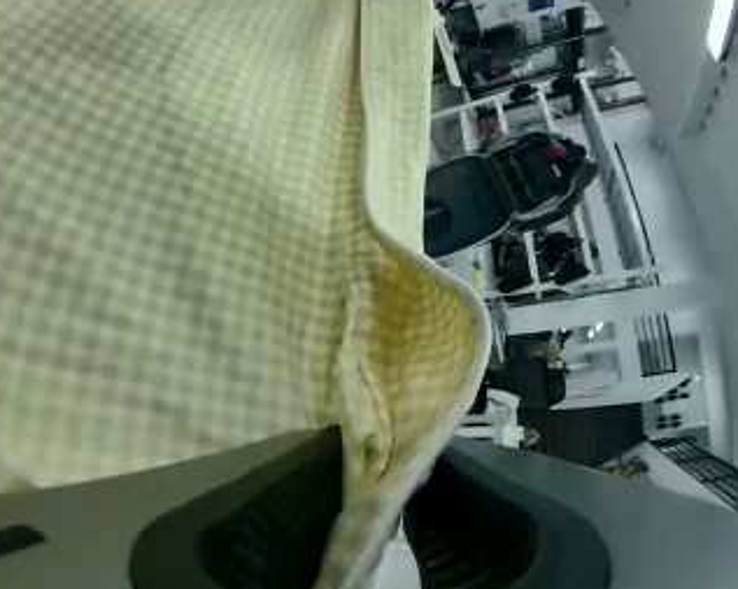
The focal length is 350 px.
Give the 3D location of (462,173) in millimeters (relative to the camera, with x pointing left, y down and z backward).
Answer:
(-344, -444, -1220)

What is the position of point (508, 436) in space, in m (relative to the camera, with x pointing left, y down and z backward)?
(-0.801, 0.834, -1.901)

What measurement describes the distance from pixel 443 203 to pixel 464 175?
13.4 cm

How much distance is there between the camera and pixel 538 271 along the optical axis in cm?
254.7

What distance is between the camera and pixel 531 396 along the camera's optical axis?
282.3cm

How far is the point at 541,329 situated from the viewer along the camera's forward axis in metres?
2.94

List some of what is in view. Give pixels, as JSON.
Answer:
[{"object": "folded hem", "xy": [392, 375]}]

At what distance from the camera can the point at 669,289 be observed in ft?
7.89

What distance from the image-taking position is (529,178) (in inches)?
45.83

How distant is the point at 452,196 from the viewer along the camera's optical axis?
1.23 m

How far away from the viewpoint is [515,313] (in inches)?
118.44

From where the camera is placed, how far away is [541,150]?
1157mm
